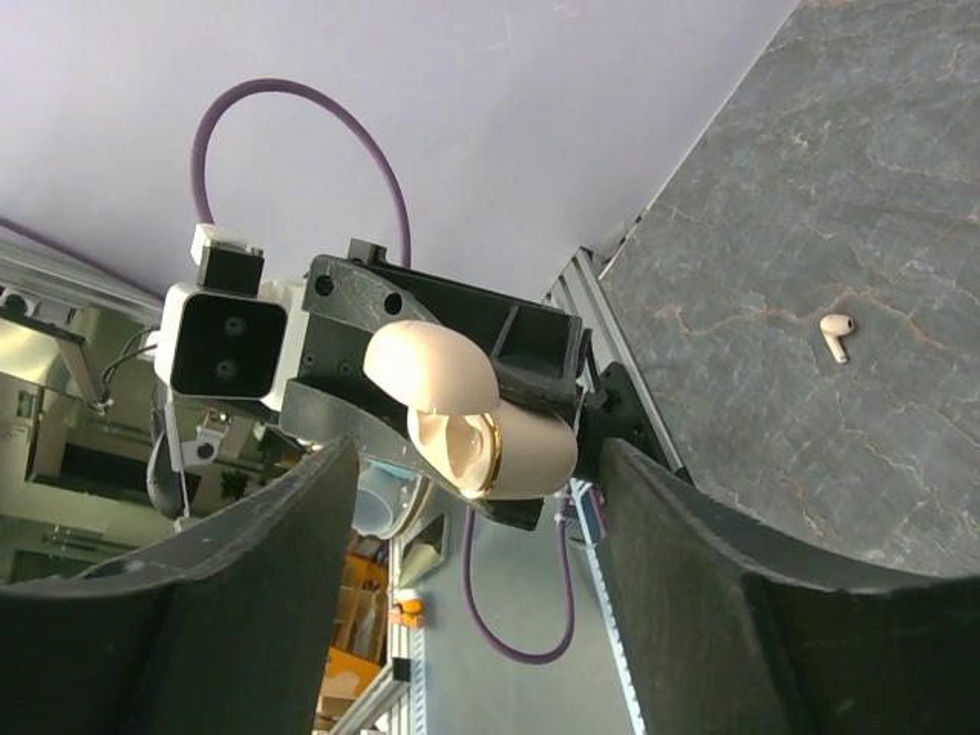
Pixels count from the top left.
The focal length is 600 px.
Q: Reading the photo right to left like a line of Arabic text, do you come to the curved cream-white earbud at pixel column 835, row 325 after or before the photo's centre?
A: Before
Q: When adding a border on one side to centre the curved cream-white earbud at pixel column 835, row 325, which side is left without a border, left or right?
A: Left
Q: Lowering the maximum range of a depth filter until one of the curved cream-white earbud at pixel column 835, row 325 or the lid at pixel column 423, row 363 is dropped, which goes first?
A: The curved cream-white earbud
